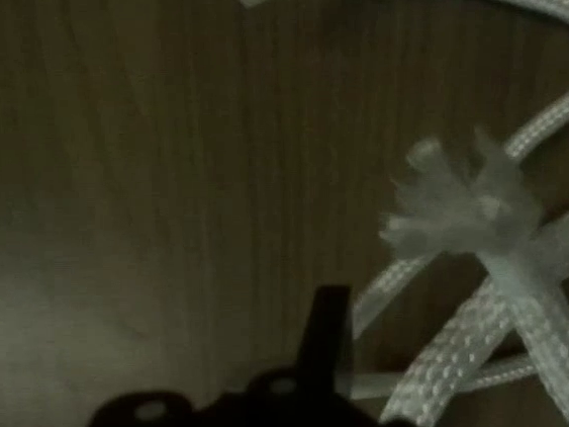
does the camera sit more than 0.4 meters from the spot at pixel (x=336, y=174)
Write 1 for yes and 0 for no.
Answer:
0
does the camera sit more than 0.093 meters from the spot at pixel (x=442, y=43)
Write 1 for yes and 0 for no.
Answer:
1
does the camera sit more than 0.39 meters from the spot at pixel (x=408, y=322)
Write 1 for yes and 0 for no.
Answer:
0
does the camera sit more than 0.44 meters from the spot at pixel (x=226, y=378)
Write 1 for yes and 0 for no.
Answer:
0
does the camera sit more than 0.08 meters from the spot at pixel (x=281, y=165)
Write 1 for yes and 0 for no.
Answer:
1
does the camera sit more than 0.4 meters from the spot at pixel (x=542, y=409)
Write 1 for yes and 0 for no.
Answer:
0
